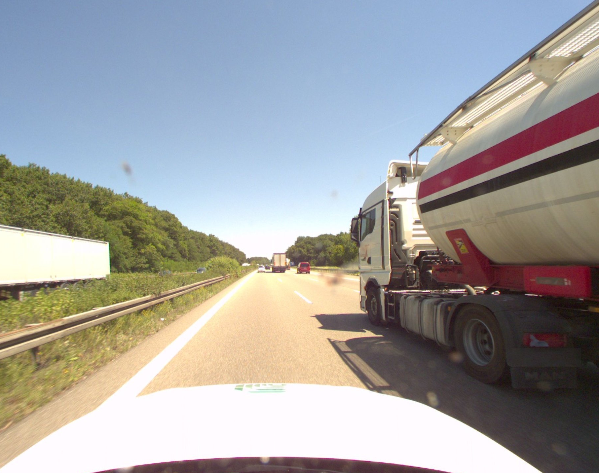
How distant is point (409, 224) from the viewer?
659 centimetres

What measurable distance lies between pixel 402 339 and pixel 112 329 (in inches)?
242

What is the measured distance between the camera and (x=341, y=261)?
78.9 metres

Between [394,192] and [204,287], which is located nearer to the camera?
[394,192]

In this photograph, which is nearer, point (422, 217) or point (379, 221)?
point (422, 217)

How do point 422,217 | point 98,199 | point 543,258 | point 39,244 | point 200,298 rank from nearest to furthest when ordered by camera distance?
point 543,258
point 422,217
point 200,298
point 39,244
point 98,199

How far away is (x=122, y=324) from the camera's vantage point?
22.4 feet

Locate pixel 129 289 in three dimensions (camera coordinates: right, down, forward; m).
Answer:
(-4.88, 1.50, 8.46)

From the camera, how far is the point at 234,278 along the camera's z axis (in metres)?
32.1

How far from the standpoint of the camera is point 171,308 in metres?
9.82

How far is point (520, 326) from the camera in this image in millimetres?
3736

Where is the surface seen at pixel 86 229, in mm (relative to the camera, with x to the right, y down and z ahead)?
(-35959, -1130, 49584)

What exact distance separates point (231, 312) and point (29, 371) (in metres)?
6.70

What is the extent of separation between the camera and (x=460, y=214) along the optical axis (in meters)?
4.87

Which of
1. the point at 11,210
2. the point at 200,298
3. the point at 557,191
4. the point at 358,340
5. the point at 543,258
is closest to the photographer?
the point at 557,191

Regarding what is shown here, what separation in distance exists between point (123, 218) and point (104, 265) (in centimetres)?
5226

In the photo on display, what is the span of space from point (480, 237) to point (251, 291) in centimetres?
1496

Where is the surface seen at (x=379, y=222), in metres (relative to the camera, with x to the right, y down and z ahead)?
(1.82, -0.30, 8.05)

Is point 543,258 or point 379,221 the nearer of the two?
point 543,258

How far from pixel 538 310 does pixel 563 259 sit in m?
0.81

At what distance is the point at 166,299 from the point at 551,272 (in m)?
9.41

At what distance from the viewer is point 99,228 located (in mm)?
53308

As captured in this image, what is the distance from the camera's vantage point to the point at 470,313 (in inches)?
180
